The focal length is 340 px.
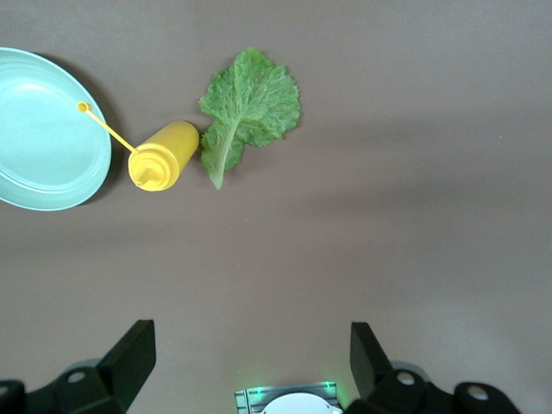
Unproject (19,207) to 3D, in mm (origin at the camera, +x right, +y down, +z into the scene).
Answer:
(-368, -2, 470)

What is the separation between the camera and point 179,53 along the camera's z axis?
403mm

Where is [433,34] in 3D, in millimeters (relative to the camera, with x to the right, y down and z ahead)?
(192, -216, 410)

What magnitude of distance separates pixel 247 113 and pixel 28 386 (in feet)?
2.096

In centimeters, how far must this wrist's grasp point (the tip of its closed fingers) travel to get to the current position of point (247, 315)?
42.5

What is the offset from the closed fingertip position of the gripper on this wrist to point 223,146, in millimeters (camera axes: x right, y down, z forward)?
(-58, -138, 257)

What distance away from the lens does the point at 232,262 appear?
0.525 meters

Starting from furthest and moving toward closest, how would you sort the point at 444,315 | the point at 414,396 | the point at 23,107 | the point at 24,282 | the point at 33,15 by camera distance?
the point at 444,315
the point at 24,282
the point at 23,107
the point at 33,15
the point at 414,396

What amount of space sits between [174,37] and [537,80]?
47.1 centimetres

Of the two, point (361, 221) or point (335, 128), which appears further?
point (361, 221)

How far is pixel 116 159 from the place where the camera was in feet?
1.477

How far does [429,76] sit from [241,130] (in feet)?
0.834

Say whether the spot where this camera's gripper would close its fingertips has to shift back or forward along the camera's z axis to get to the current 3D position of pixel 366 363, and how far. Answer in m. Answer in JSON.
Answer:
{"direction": "back", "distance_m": 0.045}

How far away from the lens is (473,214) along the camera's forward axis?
0.514 m

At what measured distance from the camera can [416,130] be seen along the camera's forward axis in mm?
456

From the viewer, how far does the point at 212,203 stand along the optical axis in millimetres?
483

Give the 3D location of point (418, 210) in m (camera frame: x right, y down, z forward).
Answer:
(0.213, 0.002, 0.506)

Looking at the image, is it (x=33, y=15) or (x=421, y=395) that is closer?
(x=421, y=395)

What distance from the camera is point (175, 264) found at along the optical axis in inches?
20.49

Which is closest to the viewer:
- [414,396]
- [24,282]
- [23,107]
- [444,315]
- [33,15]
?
[414,396]

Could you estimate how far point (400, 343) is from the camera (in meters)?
0.614

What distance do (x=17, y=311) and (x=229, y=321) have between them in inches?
13.59

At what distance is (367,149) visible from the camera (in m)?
0.464

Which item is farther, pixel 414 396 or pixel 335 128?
pixel 335 128

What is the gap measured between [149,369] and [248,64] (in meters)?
0.348

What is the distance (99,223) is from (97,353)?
25.9 centimetres

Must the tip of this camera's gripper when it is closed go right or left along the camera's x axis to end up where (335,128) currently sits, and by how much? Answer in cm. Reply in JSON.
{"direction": "right", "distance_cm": 8.8}
